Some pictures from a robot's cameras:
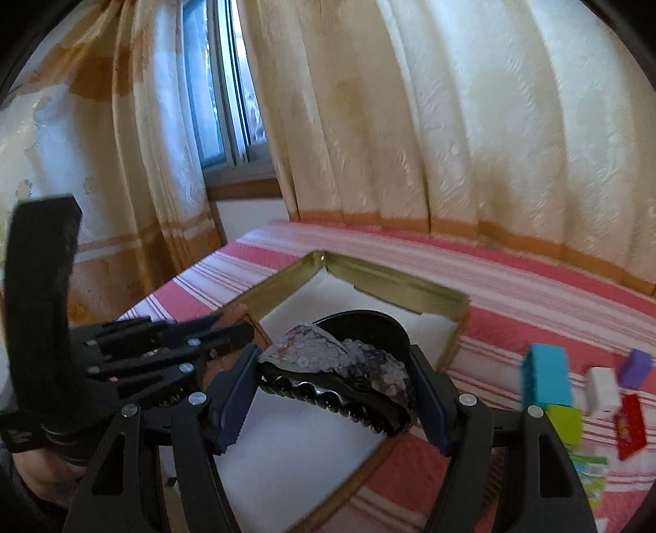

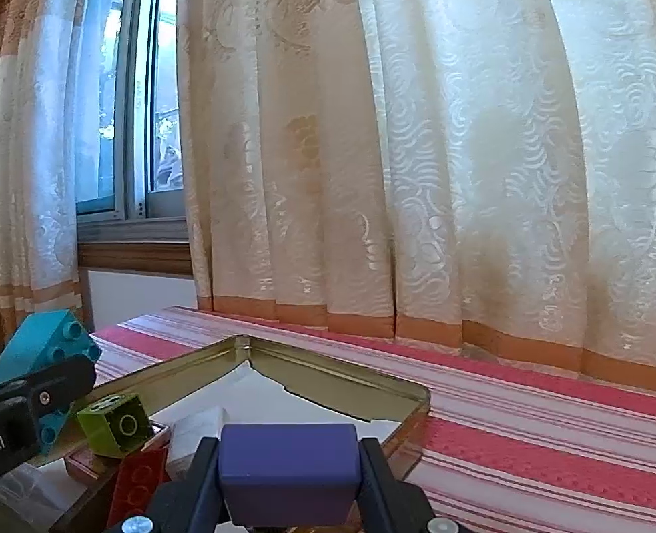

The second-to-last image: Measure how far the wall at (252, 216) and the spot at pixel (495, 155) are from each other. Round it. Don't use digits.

seventy centimetres

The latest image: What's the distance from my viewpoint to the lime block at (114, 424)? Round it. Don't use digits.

twenty-one centimetres

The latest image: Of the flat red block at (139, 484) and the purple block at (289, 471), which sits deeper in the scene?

the flat red block

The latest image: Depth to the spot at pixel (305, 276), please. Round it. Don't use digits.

fifty-seven centimetres

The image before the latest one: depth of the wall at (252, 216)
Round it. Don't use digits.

seventy-seven centimetres

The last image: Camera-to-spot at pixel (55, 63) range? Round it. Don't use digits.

seventy-three centimetres

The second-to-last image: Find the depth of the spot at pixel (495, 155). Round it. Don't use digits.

twenty-nine centimetres

